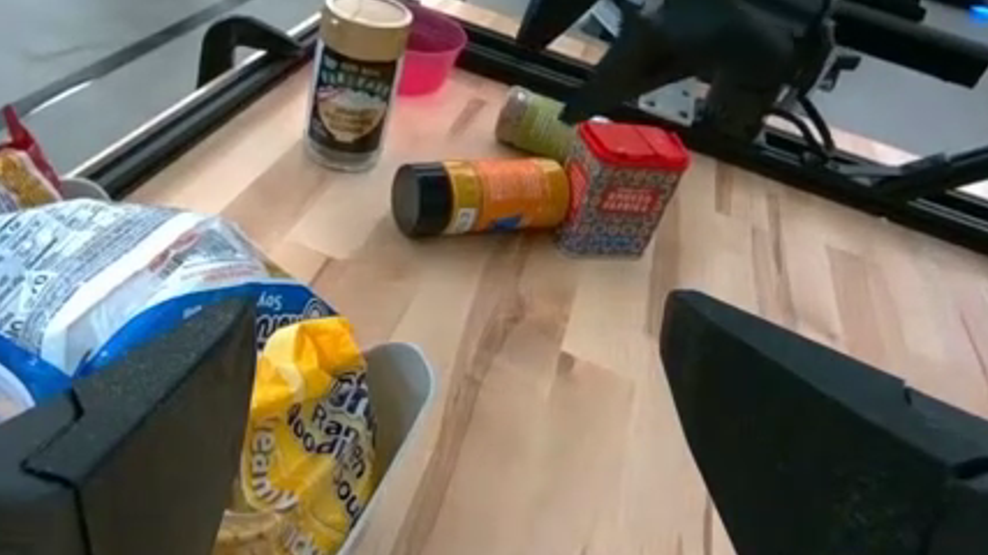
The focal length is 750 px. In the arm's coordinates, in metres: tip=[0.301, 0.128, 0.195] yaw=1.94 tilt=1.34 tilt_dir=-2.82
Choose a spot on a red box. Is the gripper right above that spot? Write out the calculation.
Red box: pixel (625, 186)
Spot straight below the gripper: below the picture
Error right in the picture ≈ 0.168 m
Error up in the picture ≈ 0.315 m
Picture right, in the arm's axes = (cos(yaw), sin(yaw)) = (cos(1.94), sin(1.94)) = (-0.361, 0.933)
Picture up, in the arm's axes = (-sin(yaw), cos(yaw)) = (-0.933, -0.361)
Move = error right * picture right + error up * picture up = 0.168 * (-0.361, 0.933) + 0.315 * (-0.933, -0.361) = (-0.355, 0.043) m
New position = tip + move = (0.301, 0.128) + (-0.355, 0.043) = (-0.054, 0.171) m
Distance to move = sqrt((-0.355)^2 + 0.043^2) = 0.358 m
Lined up (within 0.02 m)? 0.358 >= 0.02, so no
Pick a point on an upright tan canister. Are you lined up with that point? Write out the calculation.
Upright tan canister: pixel (357, 79)
Spot straight below the gripper: below the picture
Error right in the picture ≈ -0.008 m
Error up in the picture ≈ 0.365 m
Picture right, in the arm's axes = (cos(yaw), sin(yaw)) = (cos(1.94), sin(1.94)) = (-0.361, 0.933)
Picture up, in the arm's axes = (-sin(yaw), cos(yaw)) = (-0.933, -0.361)
Move = error right * picture right + error up * picture up = -0.008 * (-0.361, 0.933) + 0.365 * (-0.933, -0.361) = (-0.338, -0.139) m
New position = tip + move = (0.301, 0.128) + (-0.338, -0.139) = (-0.037, -0.011) m
Distance to move = sqrt((-0.338)^2 + (-0.139)^2) = 0.365 m
Lined up (within 0.02 m)? 0.365 >= 0.02, so no
